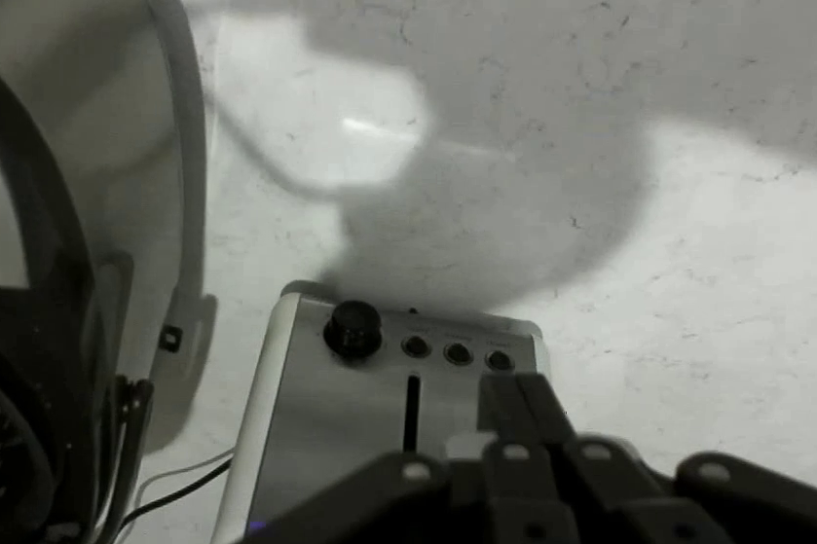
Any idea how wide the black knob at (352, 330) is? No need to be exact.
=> 1 inch
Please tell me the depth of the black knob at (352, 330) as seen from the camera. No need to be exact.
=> 14 inches
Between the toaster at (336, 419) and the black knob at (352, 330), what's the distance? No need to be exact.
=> 2 inches
